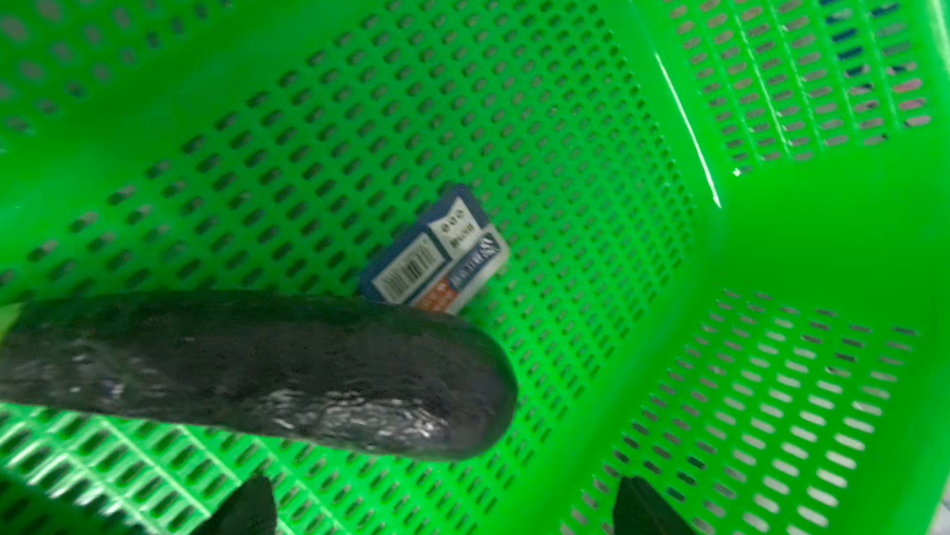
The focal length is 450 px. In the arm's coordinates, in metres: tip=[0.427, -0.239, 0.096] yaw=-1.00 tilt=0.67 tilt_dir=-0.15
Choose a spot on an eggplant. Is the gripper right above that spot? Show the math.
Eggplant: at (248, 369)
Spot straight below the gripper: (400, 444)
Gap right in the picture ~ -0.036 m
Gap up in the picture ~ 0.021 m
Picture right, in the arm's axes = (cos(yaw), sin(yaw)) = (cos(-1.00), sin(-1.00)) = (0.540, -0.841)
Picture up, in the arm's axes = (-sin(yaw), cos(yaw)) = (0.841, 0.540)
Move = gap right * picture right + gap up * picture up = -0.036 * (0.540, -0.841) + 0.021 * (0.841, 0.540) = (-0.002, 0.042) m
Target = tip + move = (0.427, -0.239) + (-0.002, 0.042) = (0.425, -0.197) m
Length of the move = sqrt((-0.002)**2 + 0.042**2) = 0.042 m
Lined up (within 0.02 m)? 0.042 >= 0.02, so no
